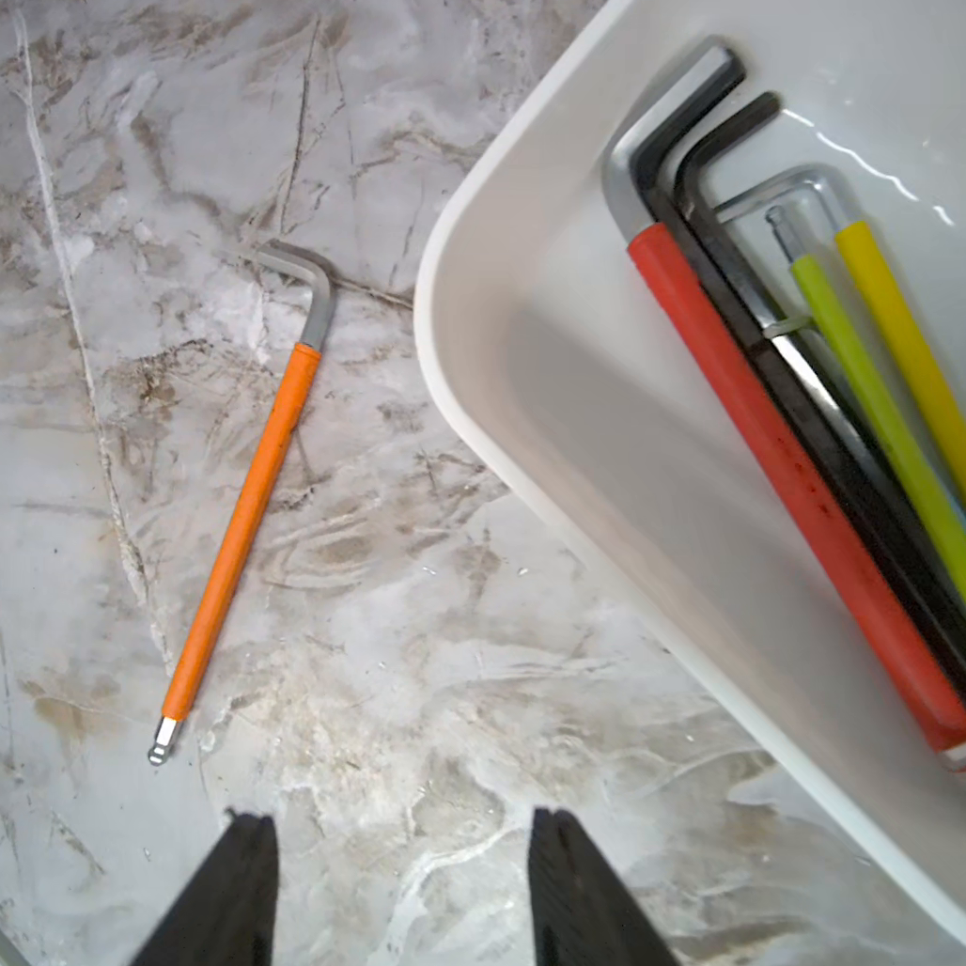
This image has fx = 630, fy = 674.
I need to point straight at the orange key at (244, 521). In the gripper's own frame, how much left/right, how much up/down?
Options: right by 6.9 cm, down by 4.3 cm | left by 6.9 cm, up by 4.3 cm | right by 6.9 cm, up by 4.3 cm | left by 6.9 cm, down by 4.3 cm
left by 6.9 cm, down by 4.3 cm

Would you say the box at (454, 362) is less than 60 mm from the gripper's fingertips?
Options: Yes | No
No

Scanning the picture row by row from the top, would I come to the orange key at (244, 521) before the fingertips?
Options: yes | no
yes

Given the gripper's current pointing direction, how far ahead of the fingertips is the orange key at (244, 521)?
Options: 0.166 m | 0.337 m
0.166 m

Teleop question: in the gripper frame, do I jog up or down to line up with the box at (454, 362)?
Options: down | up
up

